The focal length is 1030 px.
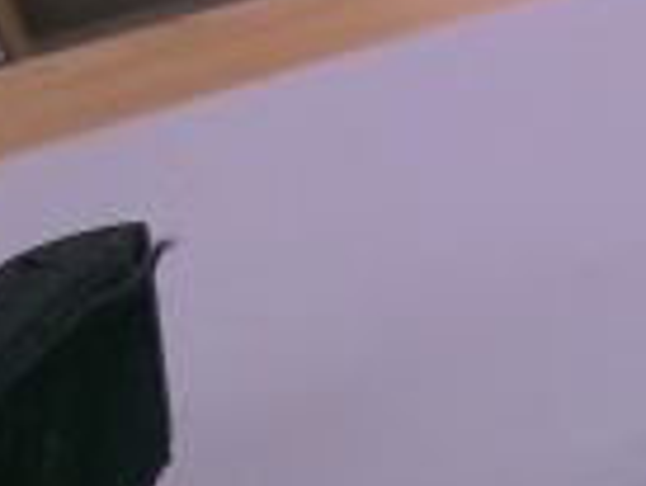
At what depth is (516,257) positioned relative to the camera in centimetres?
32.0

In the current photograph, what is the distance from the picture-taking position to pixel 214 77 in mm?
450

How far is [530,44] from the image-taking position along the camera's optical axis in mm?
401

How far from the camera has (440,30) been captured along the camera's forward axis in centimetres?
41.8

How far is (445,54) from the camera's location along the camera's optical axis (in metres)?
0.404

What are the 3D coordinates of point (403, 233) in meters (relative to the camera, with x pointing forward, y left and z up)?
(0.335, -0.027, 0.003)

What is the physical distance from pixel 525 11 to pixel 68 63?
202 mm

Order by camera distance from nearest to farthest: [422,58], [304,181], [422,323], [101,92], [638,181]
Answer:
[422,323]
[638,181]
[304,181]
[422,58]
[101,92]

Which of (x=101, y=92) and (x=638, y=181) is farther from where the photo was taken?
(x=101, y=92)

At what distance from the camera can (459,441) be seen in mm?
275

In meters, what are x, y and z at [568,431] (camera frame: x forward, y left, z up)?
(0.271, -0.066, -0.051)

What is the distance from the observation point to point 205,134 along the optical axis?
389mm

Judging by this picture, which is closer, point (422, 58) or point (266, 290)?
point (266, 290)

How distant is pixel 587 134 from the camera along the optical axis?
357 millimetres

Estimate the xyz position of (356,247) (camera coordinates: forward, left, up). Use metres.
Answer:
(0.334, -0.012, -0.001)

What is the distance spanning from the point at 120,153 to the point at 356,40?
4.87 inches

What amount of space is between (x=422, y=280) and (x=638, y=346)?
7.0cm

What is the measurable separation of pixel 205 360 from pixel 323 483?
5.7 cm

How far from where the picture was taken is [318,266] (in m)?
0.331

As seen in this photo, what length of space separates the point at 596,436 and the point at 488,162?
11.8 cm

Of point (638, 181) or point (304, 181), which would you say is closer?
point (638, 181)

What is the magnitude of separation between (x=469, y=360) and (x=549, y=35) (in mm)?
168

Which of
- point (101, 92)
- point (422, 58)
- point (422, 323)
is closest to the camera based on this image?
point (422, 323)
